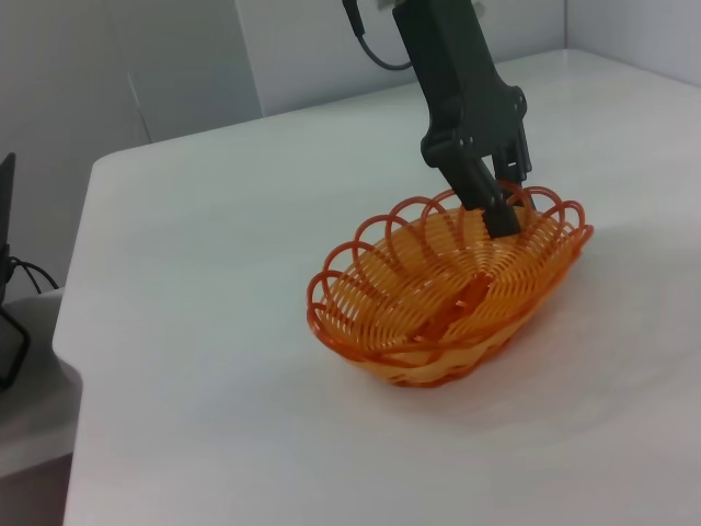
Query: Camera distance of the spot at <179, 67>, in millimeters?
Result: 1111mm.
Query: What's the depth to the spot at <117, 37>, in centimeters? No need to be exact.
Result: Its depth is about 107cm.
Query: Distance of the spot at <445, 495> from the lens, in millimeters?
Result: It's about 271mm away.
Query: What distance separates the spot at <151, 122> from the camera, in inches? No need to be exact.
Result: The depth is 46in.
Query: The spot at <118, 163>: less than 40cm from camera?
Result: no
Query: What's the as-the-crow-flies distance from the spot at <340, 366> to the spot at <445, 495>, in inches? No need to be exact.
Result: Close to 4in.
